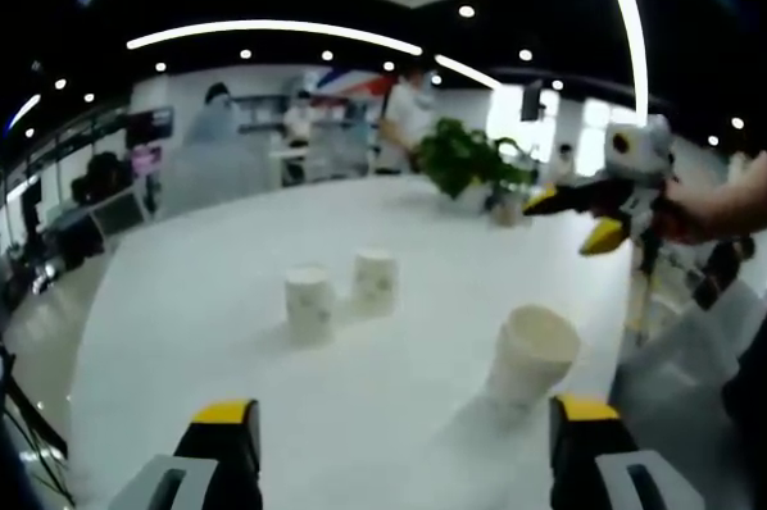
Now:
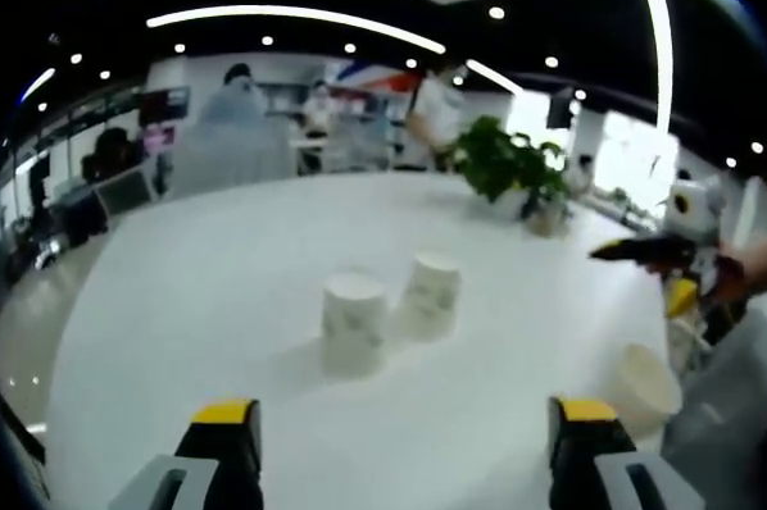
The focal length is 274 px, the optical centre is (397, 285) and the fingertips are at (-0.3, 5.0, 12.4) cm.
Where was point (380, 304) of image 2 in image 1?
[325, 287]
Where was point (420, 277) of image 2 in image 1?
[361, 266]
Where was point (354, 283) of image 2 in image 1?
[308, 273]
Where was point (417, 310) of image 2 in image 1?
[362, 293]
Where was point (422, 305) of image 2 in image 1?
[365, 288]
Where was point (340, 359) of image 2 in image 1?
[299, 336]
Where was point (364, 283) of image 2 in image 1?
[315, 272]
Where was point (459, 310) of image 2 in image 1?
[401, 291]
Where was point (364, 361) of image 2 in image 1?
[318, 336]
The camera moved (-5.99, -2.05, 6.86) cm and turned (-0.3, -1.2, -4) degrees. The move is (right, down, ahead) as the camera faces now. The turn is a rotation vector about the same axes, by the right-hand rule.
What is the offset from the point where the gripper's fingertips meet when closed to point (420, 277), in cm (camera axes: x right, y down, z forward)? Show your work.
In image 1: (361, 266)
Lens distortion: small
Corrected for the turn = (361, 266) rotated by (0.3, 1.2, 4) degrees = (368, 262)
Shift in x = 368 − 420 = -52 px
Pixels from centre = 368 − 397 = -29 px
Depth = (focal length × move right − pixels from centre × move ahead) / shift = (274 × (-5.99) − (-29) × 6.86) / (-52) = (-1641.26 − (-198.94)) / (-52) = -1442.32 / (-52) = 27.7 cm
Right of the camera = (x − centre x) × depth / focal length = (420 − 397) × 27.7 / 274 = 2.3 cm
Down from the camera = (y − centre y) × depth / focal length = (277 − 285) × 27.7 / 274 = -0.8 cm
From the fingertips = (right, down, depth) − fingertips = (2.3, -0.8, 27.7) − (-0.3, 5.0, 12.4) = (2.6, -5.8, 15.3) cm
Would the fingertips close on that exact spot? no
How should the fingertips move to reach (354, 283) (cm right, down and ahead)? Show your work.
In image 1: (308, 273)
Lens distortion: too large to triangulate
Depth ≈ 23.0 cm
Right of the camera = (x − centre x) × depth / focal length = (354 − 397) × 23.0 / 274 = -3.6 cm
Down from the camera = (y − centre y) × depth / focal length = (283 − 285) × 23.0 / 274 = -0.2 cm
From the fingertips = (right, down, depth) − fingertips = (-3.6, -0.2, 23.0) − (-0.3, 5.0, 12.4) = (-3.3, -5.2, 10.6) cm
Would the fingertips close on that exact spot? no
